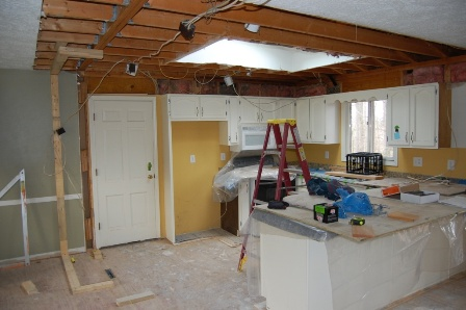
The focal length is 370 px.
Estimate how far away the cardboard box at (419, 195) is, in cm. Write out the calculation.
Edge pixels: (400, 190), (439, 195)
Physical span ~ 34.2 cm
Apparent span = sqrt((439 - 400)**2 + (195 - 190)**2) = 39 px
Depth = focal length * physical span / apparent span = 370 * 34.2 / 39 = 324.5 cm
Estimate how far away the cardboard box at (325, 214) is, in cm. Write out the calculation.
Edge pixels: (313, 213), (338, 213)
Physical span ~ 17.0 cm
Apparent span = 338 - 313 = 25 px
Depth = focal length * physical span / apparent span = 370 * 17.0 / 25 = 251.6 cm
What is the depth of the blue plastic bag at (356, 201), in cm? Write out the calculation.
Edge pixels: (334, 203), (371, 203)
Physical span ~ 27.7 cm
Apparent span = 371 - 334 = 37 px
Depth = focal length * physical span / apparent span = 370 * 27.7 / 37 = 277.0 cm
